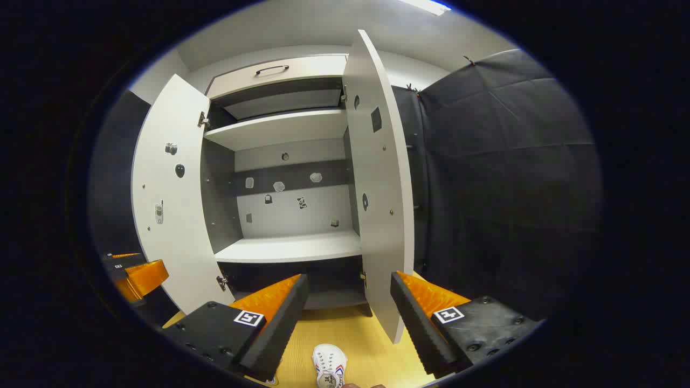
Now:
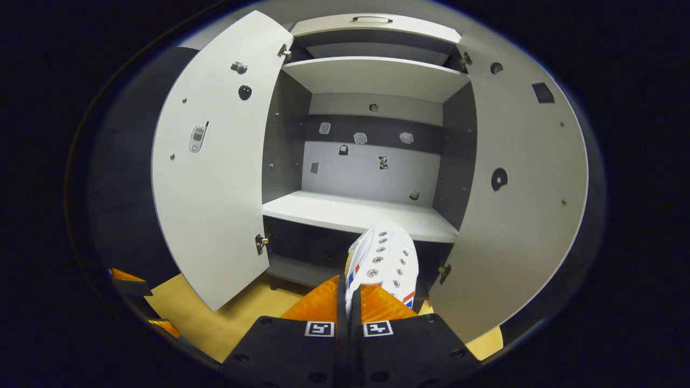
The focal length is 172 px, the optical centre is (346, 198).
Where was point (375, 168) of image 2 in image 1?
[297, 208]
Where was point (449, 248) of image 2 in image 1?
[361, 259]
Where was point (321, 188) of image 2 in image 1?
[258, 234]
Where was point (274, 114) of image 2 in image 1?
[205, 181]
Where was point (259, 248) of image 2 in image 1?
[222, 286]
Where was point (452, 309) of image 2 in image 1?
[379, 307]
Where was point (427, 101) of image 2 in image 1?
[328, 139]
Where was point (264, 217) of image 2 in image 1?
[219, 263]
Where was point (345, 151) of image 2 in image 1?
[269, 199]
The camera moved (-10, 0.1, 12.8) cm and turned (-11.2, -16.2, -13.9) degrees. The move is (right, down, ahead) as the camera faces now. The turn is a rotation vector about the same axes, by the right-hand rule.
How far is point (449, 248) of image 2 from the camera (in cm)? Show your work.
Match in image 1: (361, 259)
Lens distortion: too large to triangulate
Depth ≈ 32.9 cm
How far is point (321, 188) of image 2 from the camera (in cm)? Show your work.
Match in image 1: (258, 234)
Lens distortion: too large to triangulate
Depth ≈ 64.6 cm
